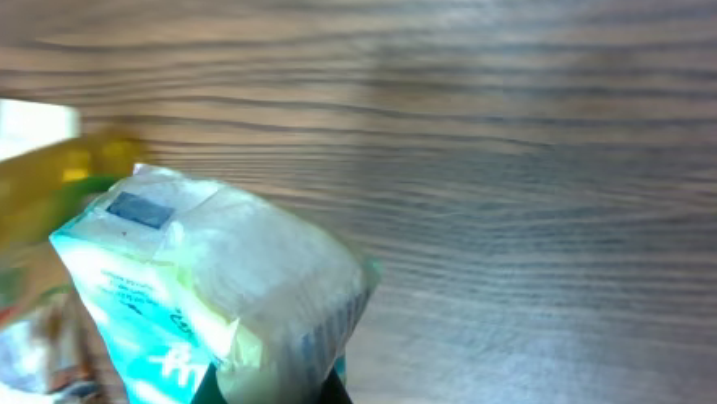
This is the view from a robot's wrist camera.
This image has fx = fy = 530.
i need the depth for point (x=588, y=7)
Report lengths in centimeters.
15.6 cm
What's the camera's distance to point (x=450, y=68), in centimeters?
17.4 cm
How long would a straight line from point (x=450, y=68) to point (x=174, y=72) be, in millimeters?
110 mm
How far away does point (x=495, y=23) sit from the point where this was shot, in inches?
6.5 in
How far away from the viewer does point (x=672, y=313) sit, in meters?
0.181 m
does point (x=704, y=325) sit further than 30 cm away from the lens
No
